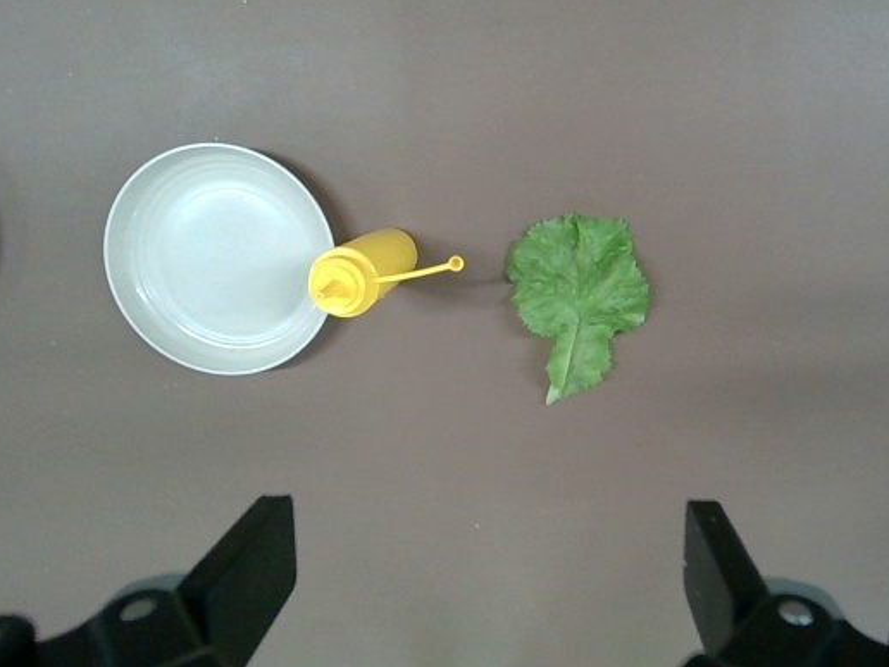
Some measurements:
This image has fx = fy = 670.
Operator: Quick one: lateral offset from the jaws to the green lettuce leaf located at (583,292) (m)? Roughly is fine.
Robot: 0.05 m right
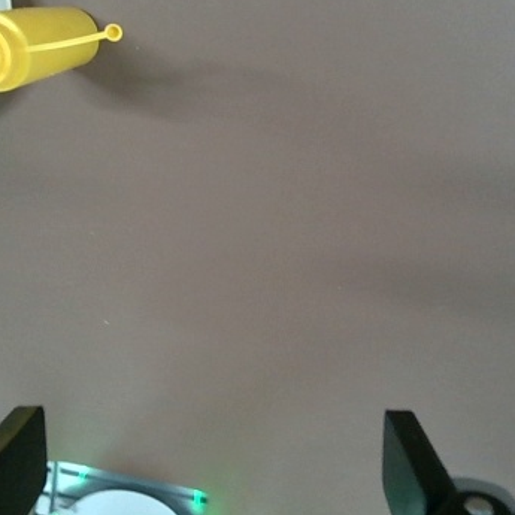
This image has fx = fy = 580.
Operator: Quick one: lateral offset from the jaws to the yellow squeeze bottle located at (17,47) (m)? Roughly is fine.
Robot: 0.13 m left
